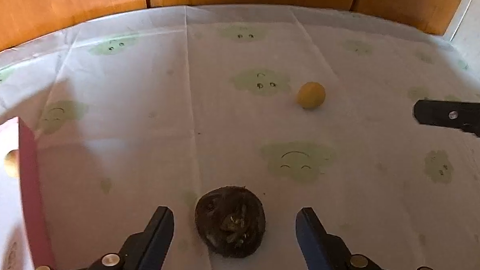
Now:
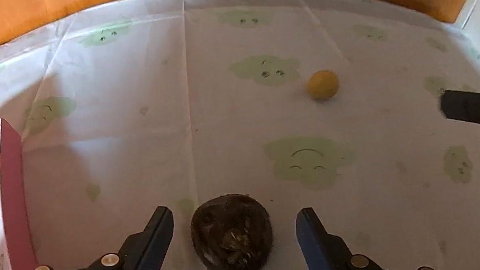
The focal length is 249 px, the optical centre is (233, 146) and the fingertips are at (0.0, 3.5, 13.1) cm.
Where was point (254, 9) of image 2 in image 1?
[251, 25]
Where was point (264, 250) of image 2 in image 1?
[258, 232]
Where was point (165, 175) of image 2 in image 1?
[171, 172]
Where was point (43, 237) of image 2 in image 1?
[57, 226]
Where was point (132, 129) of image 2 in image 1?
[141, 131]
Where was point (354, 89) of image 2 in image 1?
[340, 99]
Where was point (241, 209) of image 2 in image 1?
[239, 198]
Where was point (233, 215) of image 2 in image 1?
[231, 202]
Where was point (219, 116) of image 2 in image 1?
[219, 122]
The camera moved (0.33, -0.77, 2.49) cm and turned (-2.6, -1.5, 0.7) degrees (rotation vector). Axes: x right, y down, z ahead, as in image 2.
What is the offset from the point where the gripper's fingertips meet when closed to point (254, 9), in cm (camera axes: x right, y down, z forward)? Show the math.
Match in image 1: (251, 25)
Lens distortion: too large to triangulate
Depth ≈ 27.7 cm
Right of the camera ≈ 2.6 cm
Down from the camera ≈ -17.1 cm
From the fingertips = (right, down, depth) - fingertips = (2.6, -17.1, 27.7) - (0.0, 3.5, 13.1) = (2.6, -20.6, 14.6) cm
Between the fingers? no
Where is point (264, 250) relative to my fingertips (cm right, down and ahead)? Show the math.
Match in image 1: (258, 232)
Lens distortion: small
With the camera's turn undone = (258, 232) rotated by (2.6, 1.5, -0.7) degrees = (265, 219)
Shift in y = 219 - 250 = -31 px
Pixels from centre = 219 - 146 = 73 px
Depth = (focal length · move down - pixels from centre · move ahead) / shift = (249 · (-0.77) - 73 · 2.49) / (-31) = (-191.73 - 181.77) / (-31) = -373.5 / (-31) = 12.0 cm
Right of the camera ≈ 1.6 cm
Down from the camera ≈ 5.4 cm
From the fingertips = (right, down, depth) - fingertips = (1.6, 5.4, 12.0) - (0.0, 3.5, 13.1) = (1.6, 1.9, -1.1) cm
Between the fingers? maybe
